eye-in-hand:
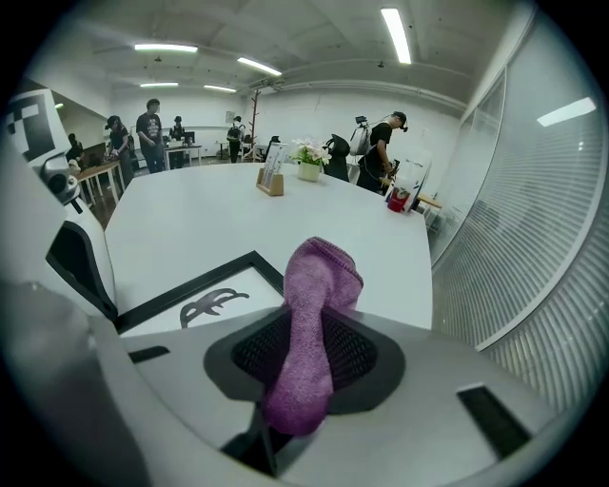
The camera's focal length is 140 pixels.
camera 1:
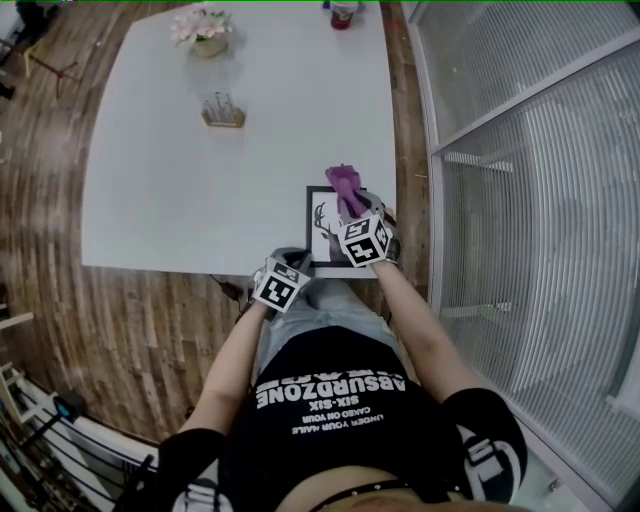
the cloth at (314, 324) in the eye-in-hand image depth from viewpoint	10.2 centimetres.
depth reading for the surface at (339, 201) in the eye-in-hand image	46.2 centimetres.
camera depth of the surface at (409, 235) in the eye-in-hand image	35.4 centimetres.
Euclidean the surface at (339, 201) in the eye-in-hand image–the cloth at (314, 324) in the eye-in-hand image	42.2 centimetres.
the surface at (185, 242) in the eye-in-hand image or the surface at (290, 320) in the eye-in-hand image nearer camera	The surface at (290, 320) in the eye-in-hand image.
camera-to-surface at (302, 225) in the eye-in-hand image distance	27.5 centimetres.
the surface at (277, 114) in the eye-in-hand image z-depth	420.6 centimetres.
